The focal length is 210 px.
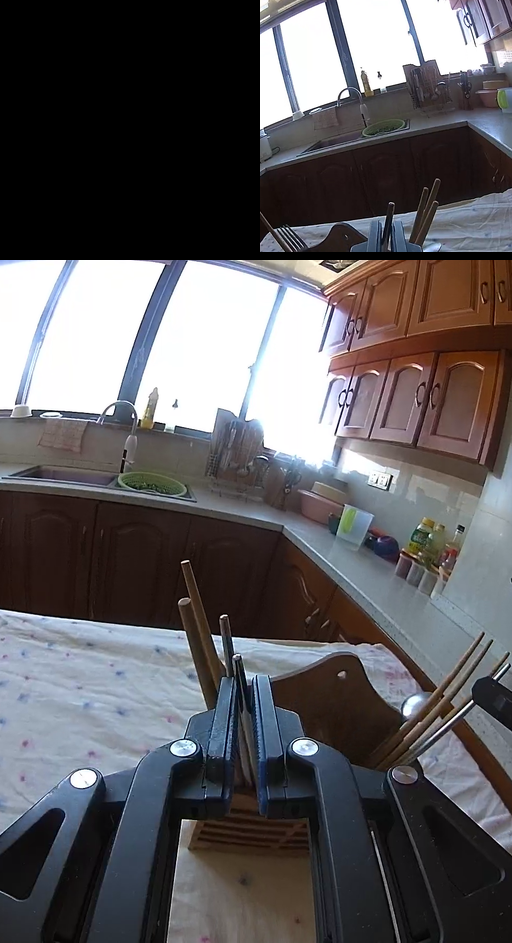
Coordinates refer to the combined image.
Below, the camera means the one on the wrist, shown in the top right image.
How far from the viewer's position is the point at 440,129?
1.19 metres

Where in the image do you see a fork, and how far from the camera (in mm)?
(293,238), 218 mm

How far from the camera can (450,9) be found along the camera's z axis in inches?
62.81

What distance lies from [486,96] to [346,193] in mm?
1204

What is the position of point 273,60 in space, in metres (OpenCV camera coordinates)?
(-1.185, -0.770, 1.981)

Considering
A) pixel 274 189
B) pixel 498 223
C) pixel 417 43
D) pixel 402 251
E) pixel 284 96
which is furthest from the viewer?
pixel 284 96

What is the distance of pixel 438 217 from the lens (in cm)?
42.8

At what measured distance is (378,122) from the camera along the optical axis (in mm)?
1626

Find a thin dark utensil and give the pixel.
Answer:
[389,218]

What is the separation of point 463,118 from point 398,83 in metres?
0.81

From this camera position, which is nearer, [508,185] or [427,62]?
[508,185]

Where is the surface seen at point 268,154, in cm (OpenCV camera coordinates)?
(-107.6, 20.9, 170.3)

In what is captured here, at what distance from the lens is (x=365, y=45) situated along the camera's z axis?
1.88m

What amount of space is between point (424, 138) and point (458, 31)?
105.9cm

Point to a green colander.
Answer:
[384,129]

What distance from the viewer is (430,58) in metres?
1.83

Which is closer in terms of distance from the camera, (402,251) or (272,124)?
(402,251)

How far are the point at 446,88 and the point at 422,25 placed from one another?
74.8cm

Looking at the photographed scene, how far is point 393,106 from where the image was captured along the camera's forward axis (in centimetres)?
173.1

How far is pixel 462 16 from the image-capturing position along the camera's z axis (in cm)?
142.7
